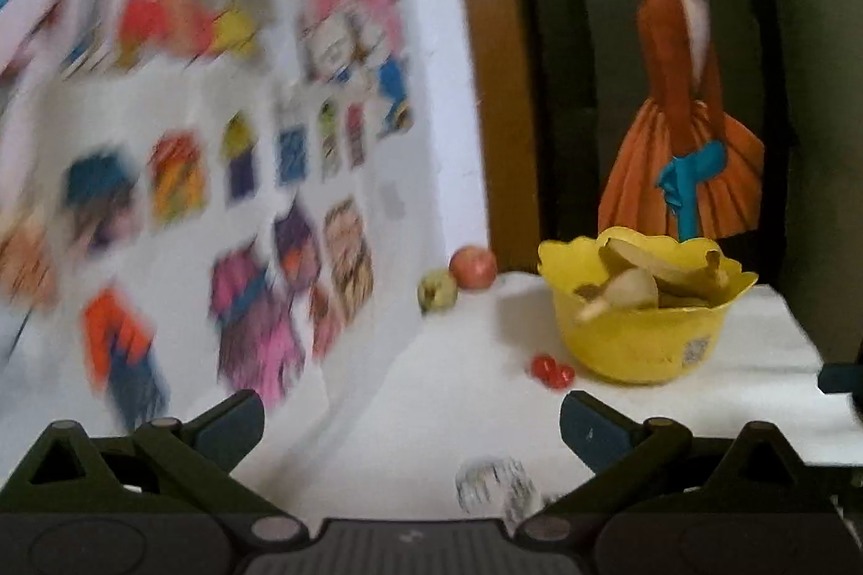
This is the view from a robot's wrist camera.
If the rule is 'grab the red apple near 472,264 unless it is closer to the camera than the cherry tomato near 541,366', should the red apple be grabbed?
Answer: yes
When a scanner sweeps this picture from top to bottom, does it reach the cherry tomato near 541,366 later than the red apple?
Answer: yes
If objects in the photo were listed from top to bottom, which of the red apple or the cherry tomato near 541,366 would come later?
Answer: the cherry tomato
